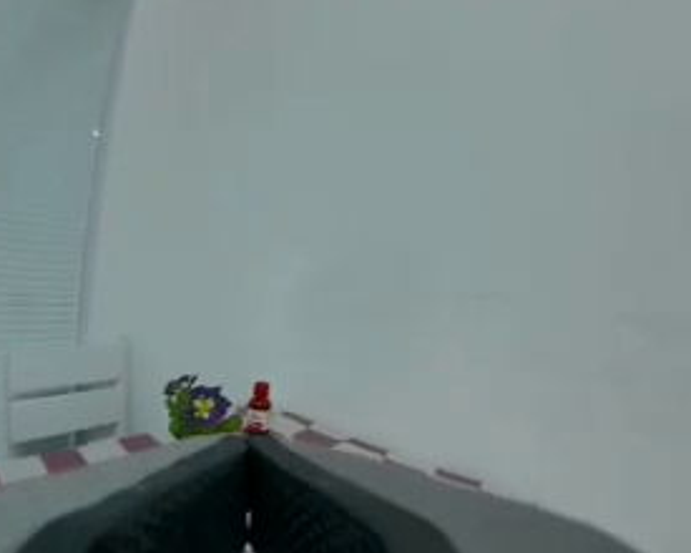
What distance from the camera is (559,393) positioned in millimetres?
559

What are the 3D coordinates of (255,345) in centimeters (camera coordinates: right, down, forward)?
(-20.7, 16.4, 86.4)

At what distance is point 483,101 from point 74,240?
972mm

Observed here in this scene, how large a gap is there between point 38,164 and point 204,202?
1.475 feet

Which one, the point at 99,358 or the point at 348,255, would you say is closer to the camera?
the point at 348,255

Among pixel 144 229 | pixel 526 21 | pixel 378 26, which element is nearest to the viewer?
pixel 526 21

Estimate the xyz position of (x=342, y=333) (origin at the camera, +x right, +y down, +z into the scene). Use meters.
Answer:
(-0.003, 0.111, 0.751)

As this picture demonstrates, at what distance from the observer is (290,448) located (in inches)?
4.05

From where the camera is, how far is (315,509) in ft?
0.264

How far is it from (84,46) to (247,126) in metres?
0.518

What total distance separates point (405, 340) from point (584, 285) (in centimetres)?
30.1

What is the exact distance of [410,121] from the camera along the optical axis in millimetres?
688

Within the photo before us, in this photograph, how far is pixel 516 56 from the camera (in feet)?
1.937

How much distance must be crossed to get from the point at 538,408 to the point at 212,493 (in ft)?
1.989

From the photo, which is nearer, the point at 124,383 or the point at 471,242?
the point at 471,242

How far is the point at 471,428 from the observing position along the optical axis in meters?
0.623

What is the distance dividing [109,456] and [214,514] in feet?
1.860

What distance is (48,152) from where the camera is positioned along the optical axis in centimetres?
72.2

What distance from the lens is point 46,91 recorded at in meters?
0.692

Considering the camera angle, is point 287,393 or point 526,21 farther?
point 287,393

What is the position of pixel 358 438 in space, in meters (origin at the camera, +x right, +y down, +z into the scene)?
(0.032, 0.314, 0.723)

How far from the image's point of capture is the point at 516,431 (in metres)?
0.587

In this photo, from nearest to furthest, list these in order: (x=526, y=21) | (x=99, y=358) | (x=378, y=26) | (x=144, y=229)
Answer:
1. (x=526, y=21)
2. (x=378, y=26)
3. (x=99, y=358)
4. (x=144, y=229)
